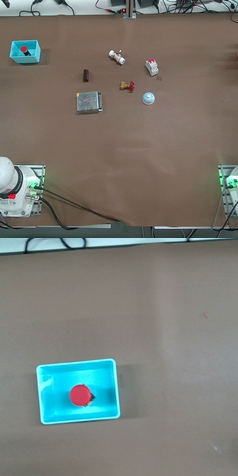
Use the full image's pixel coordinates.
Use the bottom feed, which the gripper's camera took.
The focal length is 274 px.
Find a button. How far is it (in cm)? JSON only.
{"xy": [80, 395], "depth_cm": 48.8}
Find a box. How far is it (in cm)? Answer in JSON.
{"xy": [100, 375], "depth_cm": 56.7}
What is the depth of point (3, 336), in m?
0.57
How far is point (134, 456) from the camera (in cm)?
56.1
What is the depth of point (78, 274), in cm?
57.2
